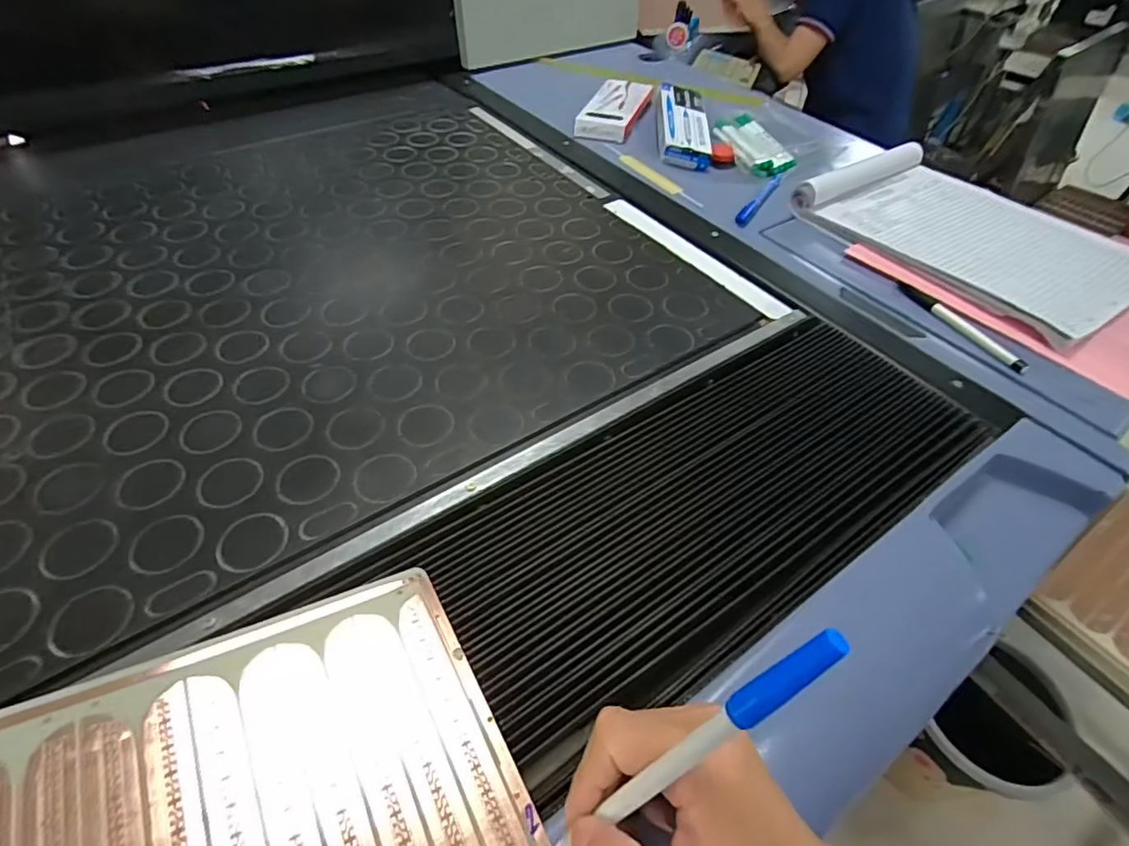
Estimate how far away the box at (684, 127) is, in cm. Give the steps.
Opposite edges: (684, 87), (684, 168)
Actual size ≈ 11.4 cm
Size in pixels = 168 - 87 = 81 px
Focal length ≈ 560 px
Depth = focal length × actual size / size in pixels = 560 × 11.4 / 81 = 78.8 cm
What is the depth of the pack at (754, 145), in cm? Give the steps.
Opposite edges: (721, 120), (778, 174)
Actual size ≈ 11.0 cm
Size in pixels = √((778 - 721)² + (174 - 120)²) = 79 px
Depth = focal length × actual size / size in pixels = 560 × 11.0 / 79 = 78.0 cm
